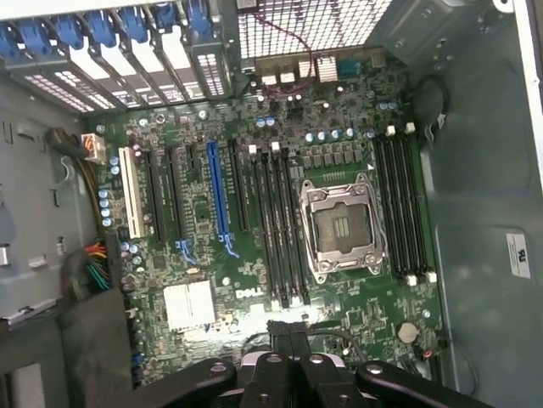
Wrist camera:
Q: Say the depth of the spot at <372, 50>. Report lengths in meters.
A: ~0.311 meters
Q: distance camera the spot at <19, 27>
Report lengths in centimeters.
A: ~20.0 centimeters
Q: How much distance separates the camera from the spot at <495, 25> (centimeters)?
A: ~21.4 centimeters
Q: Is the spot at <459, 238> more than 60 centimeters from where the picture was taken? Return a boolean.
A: false
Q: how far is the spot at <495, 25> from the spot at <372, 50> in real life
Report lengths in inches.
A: ~4.4 inches
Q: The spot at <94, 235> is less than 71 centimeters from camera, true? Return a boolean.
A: true
